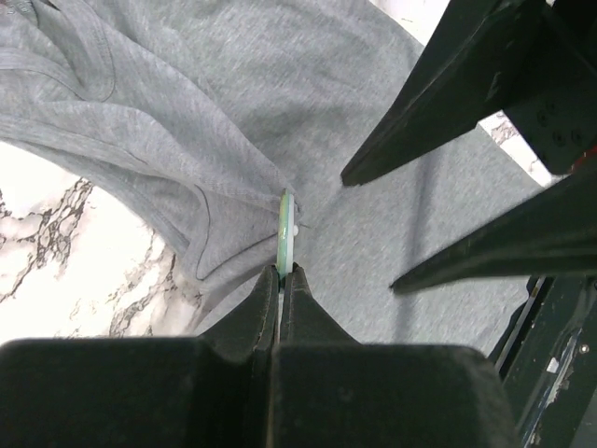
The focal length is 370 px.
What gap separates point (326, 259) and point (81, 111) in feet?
0.650

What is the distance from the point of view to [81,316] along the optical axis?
24.9 cm

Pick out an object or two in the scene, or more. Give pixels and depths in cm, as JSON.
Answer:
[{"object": "brooch", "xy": [286, 224], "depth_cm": 13.6}]

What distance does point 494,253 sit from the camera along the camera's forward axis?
0.365 ft

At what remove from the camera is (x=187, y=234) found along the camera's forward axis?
26.5cm

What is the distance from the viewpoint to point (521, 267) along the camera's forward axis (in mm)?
129

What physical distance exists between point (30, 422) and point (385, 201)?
30.6cm

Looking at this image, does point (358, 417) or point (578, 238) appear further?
point (578, 238)

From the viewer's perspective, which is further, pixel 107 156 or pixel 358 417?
pixel 107 156

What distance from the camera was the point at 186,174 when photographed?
0.208 m

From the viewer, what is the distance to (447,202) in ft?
1.111

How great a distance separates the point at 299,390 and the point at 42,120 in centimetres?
25.9

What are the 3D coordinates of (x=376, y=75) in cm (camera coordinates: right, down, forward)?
(6.4, -13.1, 31.1)

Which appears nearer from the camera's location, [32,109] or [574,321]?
[32,109]

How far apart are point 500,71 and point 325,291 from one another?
0.210 metres

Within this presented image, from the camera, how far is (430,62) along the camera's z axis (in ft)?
0.404

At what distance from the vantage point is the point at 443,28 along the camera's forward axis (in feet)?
0.389

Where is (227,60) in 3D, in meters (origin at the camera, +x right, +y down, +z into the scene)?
(-0.054, -0.124, 0.267)
